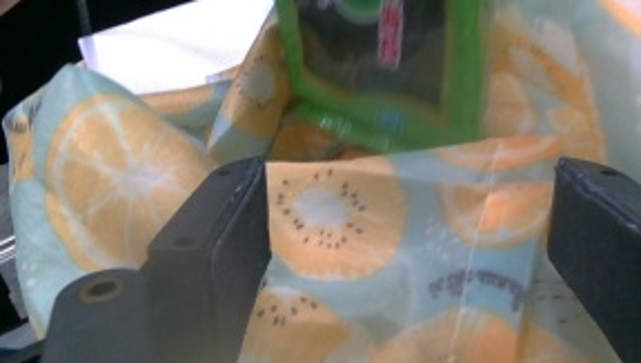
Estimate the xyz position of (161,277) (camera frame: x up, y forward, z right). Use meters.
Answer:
(-0.014, 0.072, -0.022)

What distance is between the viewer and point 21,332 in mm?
430

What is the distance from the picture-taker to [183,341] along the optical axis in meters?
0.075

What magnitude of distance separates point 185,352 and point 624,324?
0.068 m

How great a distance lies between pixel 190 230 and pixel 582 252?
0.068 metres

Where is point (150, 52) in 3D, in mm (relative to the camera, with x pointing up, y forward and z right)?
(133, 507, -173)

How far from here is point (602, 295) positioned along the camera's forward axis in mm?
79

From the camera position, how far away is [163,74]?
46.8cm

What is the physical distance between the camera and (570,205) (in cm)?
8.8

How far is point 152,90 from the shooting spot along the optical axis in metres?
0.449

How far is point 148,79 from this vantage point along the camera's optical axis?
0.465m

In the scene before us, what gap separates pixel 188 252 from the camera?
7.1 centimetres

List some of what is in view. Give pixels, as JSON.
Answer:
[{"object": "green packet", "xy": [386, 3]}]

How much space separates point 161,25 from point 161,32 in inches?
0.73
